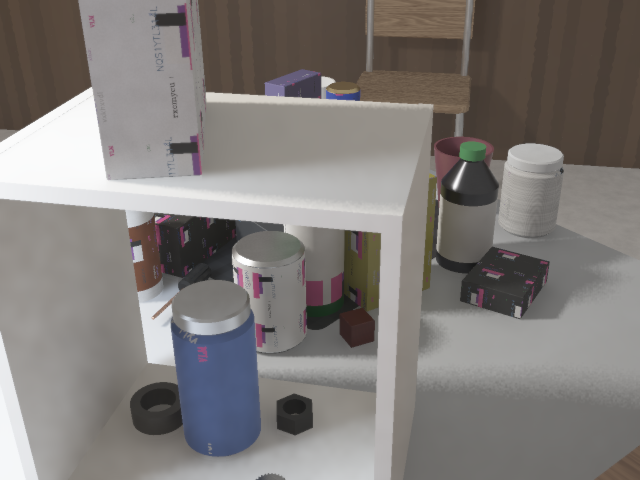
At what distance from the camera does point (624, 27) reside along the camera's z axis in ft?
10.084

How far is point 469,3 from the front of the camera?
2877mm

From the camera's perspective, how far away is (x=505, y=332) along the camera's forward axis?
0.819 m

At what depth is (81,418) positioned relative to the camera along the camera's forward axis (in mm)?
636

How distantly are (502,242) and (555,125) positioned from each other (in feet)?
8.199

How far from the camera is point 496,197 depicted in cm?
89.7

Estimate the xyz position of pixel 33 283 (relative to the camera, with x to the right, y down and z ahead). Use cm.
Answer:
(-20.7, 3.1, 54.7)

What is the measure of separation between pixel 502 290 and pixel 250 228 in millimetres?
312

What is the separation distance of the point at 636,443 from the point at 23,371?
515 millimetres

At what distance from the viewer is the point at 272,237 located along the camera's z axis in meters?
0.781

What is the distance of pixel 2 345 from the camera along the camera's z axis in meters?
0.519

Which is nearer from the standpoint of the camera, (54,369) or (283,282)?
(54,369)

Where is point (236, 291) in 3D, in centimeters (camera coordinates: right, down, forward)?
(-6.7, 4.2, 61.1)

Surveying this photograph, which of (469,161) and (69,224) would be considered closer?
(69,224)

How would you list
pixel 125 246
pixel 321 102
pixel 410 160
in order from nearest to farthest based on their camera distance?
1. pixel 410 160
2. pixel 321 102
3. pixel 125 246

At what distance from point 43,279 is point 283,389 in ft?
0.855

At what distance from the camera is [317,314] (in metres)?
0.846
